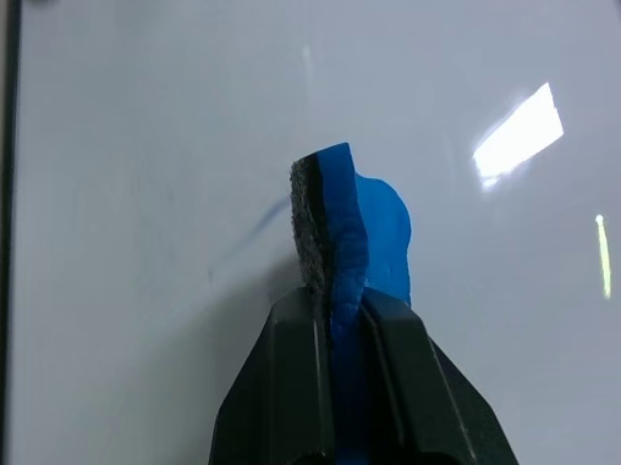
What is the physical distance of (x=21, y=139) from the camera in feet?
0.618

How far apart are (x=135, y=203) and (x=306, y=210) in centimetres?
9.3

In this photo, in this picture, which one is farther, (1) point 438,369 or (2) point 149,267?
(2) point 149,267

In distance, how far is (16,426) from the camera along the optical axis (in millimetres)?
155

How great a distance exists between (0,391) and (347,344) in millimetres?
146

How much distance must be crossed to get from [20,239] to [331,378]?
151 mm

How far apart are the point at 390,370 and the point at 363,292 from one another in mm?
23

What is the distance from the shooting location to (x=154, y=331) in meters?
0.154

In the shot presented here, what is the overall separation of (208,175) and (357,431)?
0.116 meters

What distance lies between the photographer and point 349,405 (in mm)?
75

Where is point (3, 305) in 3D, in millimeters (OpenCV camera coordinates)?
(-114, 27, 169)

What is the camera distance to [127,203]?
17.0 centimetres

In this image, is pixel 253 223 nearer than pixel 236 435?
No

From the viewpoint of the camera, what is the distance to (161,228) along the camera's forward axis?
16.5 centimetres

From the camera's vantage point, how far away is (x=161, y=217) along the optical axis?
16.6 centimetres

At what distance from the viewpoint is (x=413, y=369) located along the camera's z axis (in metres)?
0.068

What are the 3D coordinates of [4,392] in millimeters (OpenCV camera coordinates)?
(-108, 56, 159)

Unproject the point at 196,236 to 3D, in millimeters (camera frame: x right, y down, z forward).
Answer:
(-39, 1, 162)

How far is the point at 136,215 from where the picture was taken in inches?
6.62

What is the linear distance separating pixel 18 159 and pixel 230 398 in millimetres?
169

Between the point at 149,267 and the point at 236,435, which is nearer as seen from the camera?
the point at 236,435
